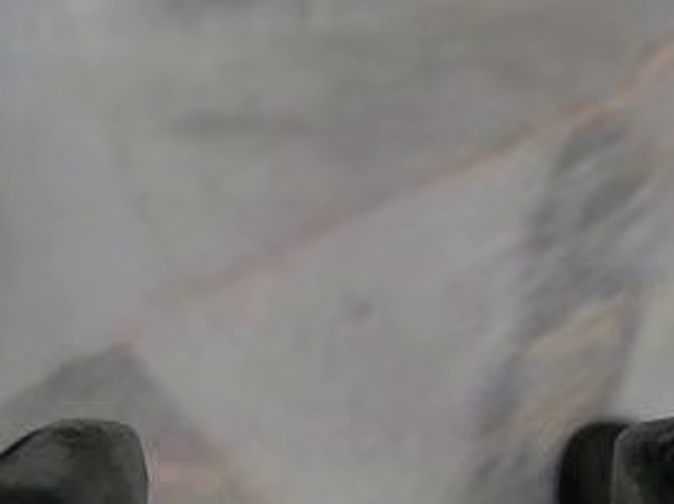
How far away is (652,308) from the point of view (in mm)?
630

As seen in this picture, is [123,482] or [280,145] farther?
[280,145]

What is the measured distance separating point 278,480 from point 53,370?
16.7 centimetres

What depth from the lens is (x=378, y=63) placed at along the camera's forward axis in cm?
66.0

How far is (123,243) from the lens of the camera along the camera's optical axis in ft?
2.179

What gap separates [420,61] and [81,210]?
0.241 m

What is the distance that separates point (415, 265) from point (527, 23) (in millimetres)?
166

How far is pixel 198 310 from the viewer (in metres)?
0.655

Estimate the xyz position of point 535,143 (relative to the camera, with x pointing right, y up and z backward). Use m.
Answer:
(0.123, 0.066, -0.646)

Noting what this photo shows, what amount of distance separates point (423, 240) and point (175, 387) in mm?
186

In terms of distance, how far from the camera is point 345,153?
2.153 feet

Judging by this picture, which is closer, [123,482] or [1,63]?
[123,482]

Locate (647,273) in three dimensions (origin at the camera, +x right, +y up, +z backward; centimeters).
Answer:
(19.2, -1.5, -63.2)

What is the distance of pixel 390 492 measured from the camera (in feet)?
2.073

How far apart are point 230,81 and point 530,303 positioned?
0.239m

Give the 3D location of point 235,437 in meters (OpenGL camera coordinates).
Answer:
(-0.066, -0.122, -0.644)

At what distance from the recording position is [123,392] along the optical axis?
65.5 centimetres

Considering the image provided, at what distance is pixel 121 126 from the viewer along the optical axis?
672 millimetres

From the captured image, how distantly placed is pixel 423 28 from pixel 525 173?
112 mm

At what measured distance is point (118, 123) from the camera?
2.206 feet
